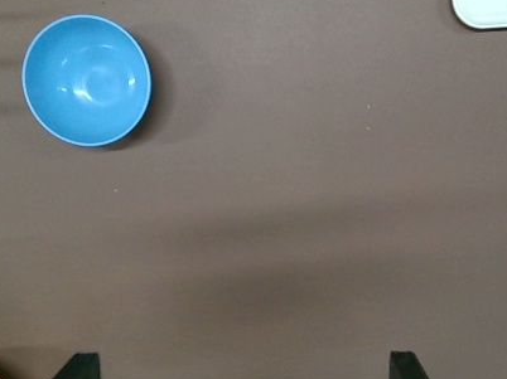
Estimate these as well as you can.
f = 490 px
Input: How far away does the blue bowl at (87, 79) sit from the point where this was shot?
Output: 547 mm
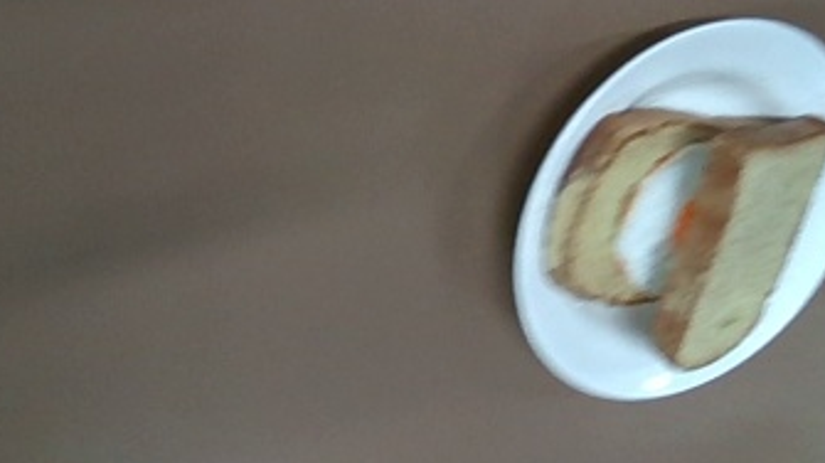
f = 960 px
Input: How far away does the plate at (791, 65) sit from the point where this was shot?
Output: 508 mm
